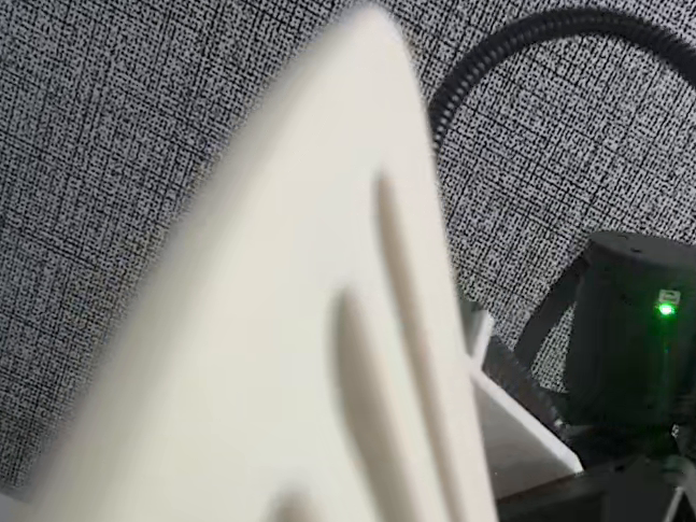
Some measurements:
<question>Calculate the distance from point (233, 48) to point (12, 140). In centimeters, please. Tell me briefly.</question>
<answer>Measured point to point, point (233, 48) and point (12, 140) are 18.2 cm apart.</answer>
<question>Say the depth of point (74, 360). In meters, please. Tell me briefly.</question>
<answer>The range from the camera to point (74, 360) is 0.645 m.</answer>
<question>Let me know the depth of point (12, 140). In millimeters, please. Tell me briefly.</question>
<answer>Relative to the camera, point (12, 140) sits at a depth of 610 mm.</answer>
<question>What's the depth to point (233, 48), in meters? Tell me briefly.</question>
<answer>Along the camera's viewing axis, point (233, 48) is 0.567 m out.</answer>
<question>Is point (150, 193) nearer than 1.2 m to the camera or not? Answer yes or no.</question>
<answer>yes</answer>
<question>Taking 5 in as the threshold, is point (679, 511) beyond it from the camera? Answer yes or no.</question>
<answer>yes</answer>
